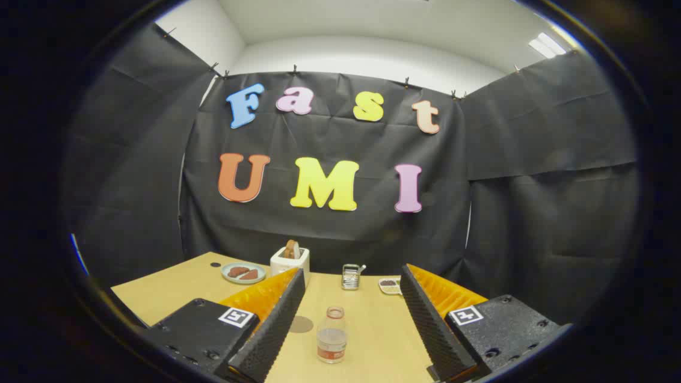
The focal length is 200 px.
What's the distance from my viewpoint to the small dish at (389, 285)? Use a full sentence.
The depth of the small dish at (389, 285) is 72.6 cm.
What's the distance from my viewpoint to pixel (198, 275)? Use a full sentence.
The depth of pixel (198, 275) is 61.1 cm.
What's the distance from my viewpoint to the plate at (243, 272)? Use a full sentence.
The depth of the plate at (243, 272) is 72.8 cm.
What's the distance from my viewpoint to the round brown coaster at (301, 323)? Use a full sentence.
The depth of the round brown coaster at (301, 323) is 43.2 cm.
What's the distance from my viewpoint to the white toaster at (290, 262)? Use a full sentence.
The depth of the white toaster at (290, 262) is 62.9 cm.
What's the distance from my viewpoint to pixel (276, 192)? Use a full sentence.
The depth of pixel (276, 192) is 104.0 cm.
